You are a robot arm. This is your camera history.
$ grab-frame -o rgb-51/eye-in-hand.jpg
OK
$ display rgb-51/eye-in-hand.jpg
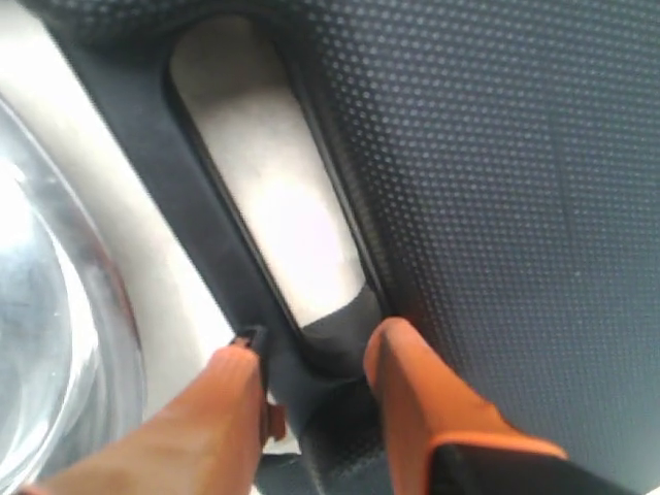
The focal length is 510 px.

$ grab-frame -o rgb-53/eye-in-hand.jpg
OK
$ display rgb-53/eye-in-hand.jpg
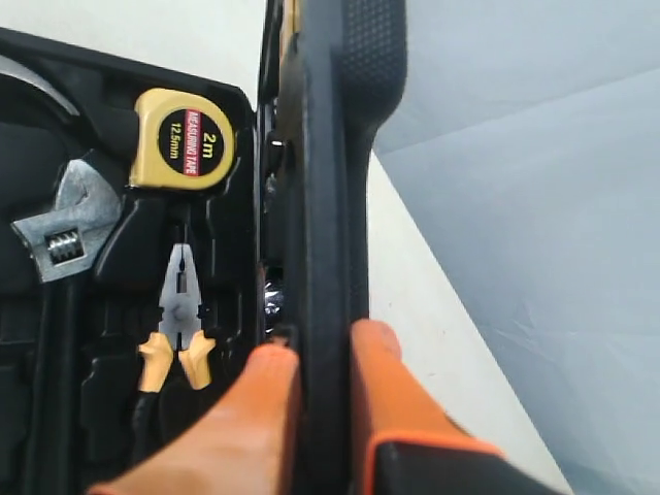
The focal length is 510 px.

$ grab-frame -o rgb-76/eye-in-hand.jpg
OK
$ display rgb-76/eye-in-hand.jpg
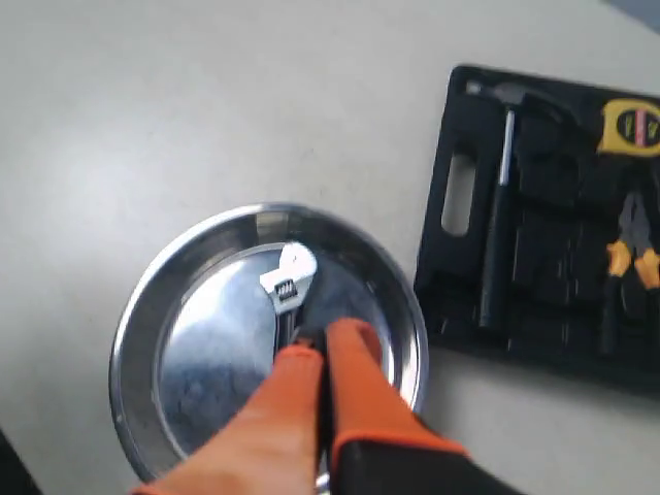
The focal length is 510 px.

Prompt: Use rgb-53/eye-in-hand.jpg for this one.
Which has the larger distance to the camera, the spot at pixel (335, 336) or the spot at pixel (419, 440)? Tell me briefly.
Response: The spot at pixel (335, 336), it's more distant.

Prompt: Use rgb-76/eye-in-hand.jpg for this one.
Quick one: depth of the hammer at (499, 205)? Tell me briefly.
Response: The depth is 45.0 centimetres.

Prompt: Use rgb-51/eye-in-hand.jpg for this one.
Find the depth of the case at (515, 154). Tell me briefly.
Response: That's 12.1 centimetres.

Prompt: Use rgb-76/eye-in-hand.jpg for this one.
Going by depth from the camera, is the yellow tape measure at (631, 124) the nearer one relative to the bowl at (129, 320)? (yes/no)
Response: no

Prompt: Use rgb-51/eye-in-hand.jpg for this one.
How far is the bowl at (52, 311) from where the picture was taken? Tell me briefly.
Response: 14.1 centimetres, roughly.

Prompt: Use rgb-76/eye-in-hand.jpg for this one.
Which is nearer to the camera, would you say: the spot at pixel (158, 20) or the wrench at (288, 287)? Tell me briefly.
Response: The wrench at (288, 287).

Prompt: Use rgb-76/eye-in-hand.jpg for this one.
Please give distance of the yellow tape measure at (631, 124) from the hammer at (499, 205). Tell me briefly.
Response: Around 15.5 centimetres.

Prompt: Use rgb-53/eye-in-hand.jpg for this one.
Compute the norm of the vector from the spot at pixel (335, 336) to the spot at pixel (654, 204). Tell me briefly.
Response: I get 38.2 centimetres.

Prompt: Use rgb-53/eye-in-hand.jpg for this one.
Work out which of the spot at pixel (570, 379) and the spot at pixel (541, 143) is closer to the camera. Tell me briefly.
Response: The spot at pixel (541, 143).

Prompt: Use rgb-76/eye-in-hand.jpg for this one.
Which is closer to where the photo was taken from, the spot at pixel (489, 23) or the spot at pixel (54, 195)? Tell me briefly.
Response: The spot at pixel (54, 195) is closer to the camera.

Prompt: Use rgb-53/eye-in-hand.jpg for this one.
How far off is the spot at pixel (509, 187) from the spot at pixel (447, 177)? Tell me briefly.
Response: Somewhere around 6.1 centimetres.

